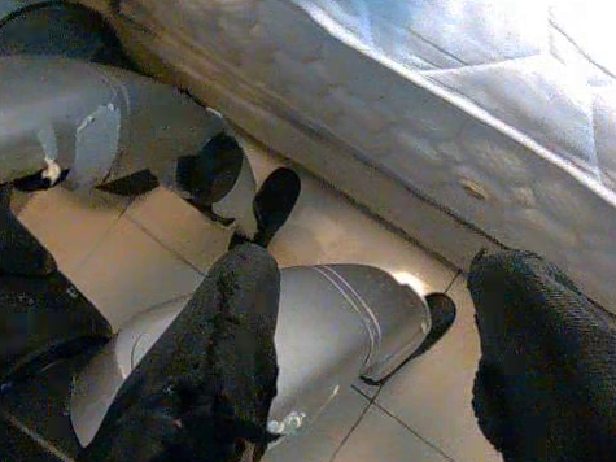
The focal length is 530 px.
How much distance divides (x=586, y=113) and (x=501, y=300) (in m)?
0.261

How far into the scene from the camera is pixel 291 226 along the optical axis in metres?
0.884

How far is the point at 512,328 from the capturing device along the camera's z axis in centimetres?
8.0

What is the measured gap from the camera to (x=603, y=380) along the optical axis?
6.1cm

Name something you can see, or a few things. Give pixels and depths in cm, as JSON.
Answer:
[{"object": "tiled floor", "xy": [352, 439], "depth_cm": 81.0}]

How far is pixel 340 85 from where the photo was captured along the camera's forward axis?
0.467 m

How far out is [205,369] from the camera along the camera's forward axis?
6.7 centimetres

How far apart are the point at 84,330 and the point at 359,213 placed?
1.882 ft

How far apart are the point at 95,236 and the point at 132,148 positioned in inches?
24.93

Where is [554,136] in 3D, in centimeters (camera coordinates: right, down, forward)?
(15.6, -5.9, 32.2)

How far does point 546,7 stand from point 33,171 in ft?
1.207

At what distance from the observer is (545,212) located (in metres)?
0.425

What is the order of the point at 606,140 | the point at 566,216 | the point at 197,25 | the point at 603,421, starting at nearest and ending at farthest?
the point at 603,421, the point at 606,140, the point at 566,216, the point at 197,25

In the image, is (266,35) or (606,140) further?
(266,35)

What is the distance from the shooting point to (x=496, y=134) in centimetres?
36.0

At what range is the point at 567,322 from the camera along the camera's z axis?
0.070m

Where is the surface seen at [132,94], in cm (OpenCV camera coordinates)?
(-15.1, -11.9, 46.3)
